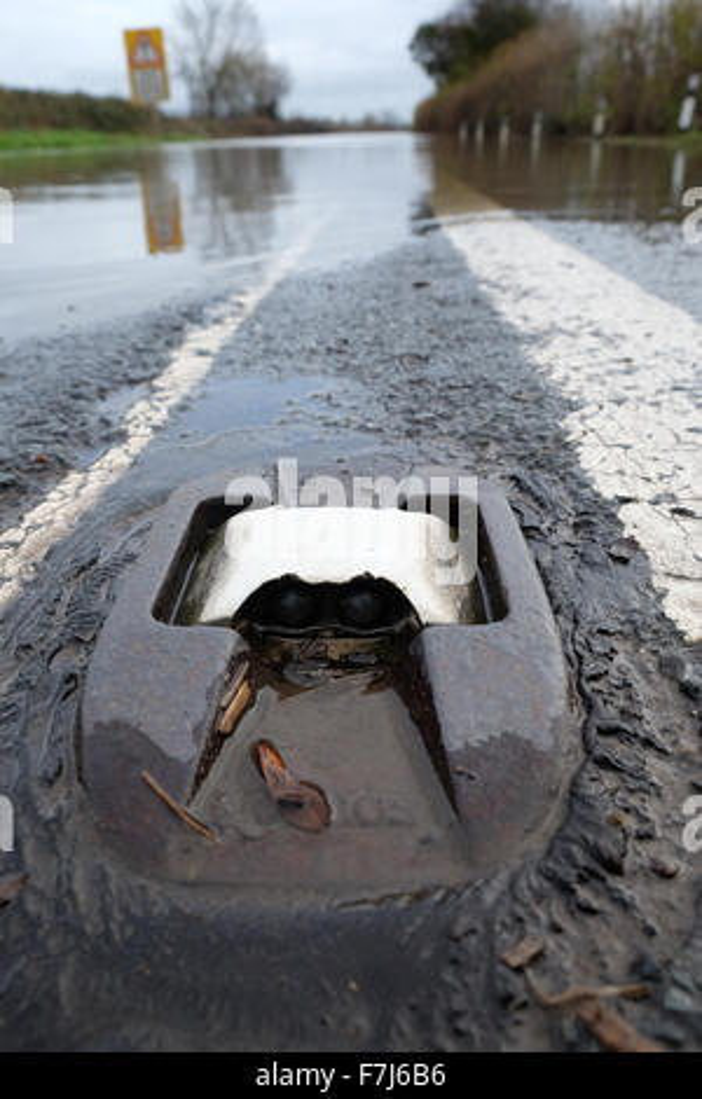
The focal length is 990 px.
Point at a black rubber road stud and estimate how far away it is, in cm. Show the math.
Pixel: (328, 719)
Edges: (85, 728), (576, 714)
Apparent size = sqrt((576 - 85)^2 + (728 - 714)^2) = 491 px
Real size: about 16.2 cm
Depth = focal length * real size / apparent size = 990 * 16.2 / 491 = 32.7 cm
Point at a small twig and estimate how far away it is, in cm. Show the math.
Pixel: (586, 992)
Edges: (532, 992), (647, 992)
Apparent size = 647 - 532 = 115 px
Real size: about 3.0 cm
Depth = focal length * real size / apparent size = 990 * 3.0 / 115 = 25.8 cm
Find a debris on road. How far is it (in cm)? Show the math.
Pixel: (176, 807)
Edges: (141, 772), (214, 838)
Apparent size = sqrt((214 - 141)^2 + (838 - 772)^2) = 98 px
Real size: about 2.9 cm
Depth = focal length * real size / apparent size = 990 * 2.9 / 98 = 29.3 cm
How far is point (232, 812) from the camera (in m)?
0.306
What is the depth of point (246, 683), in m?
0.356
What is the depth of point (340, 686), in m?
0.357
